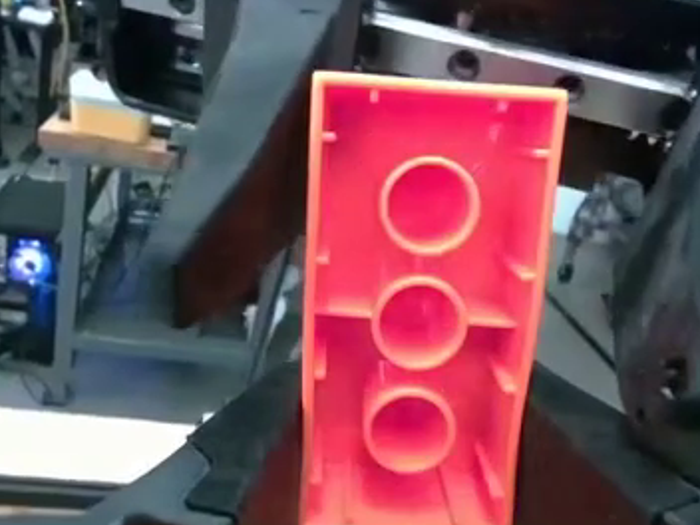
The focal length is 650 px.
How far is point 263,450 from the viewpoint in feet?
0.23

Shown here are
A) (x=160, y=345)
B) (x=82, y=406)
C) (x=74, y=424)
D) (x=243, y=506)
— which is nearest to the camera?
(x=243, y=506)

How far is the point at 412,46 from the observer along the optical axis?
5.00 inches

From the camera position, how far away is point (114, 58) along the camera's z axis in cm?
14.5

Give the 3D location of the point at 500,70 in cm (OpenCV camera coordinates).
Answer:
(2.9, -3.7, 12.5)

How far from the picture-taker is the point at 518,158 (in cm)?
8.6

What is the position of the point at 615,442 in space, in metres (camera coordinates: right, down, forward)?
(0.030, 0.021, 0.073)

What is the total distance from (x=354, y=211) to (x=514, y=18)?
65mm

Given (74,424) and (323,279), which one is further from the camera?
(74,424)

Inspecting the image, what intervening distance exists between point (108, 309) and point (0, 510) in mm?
1558

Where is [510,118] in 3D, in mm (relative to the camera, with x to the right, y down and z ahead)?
(21, -19, 85)

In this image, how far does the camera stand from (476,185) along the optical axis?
0.09 meters

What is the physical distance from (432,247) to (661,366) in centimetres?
3.0

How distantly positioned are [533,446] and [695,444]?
2.2 cm

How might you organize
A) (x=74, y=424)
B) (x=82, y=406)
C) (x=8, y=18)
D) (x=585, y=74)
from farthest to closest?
(x=8, y=18), (x=82, y=406), (x=74, y=424), (x=585, y=74)

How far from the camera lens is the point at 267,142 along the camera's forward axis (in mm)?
82

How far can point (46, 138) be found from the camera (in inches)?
64.55

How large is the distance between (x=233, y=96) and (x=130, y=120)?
176.9 cm

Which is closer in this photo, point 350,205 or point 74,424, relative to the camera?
point 350,205

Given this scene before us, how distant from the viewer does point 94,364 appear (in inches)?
77.42

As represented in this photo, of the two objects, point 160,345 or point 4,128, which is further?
point 4,128

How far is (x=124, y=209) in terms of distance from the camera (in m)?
2.72
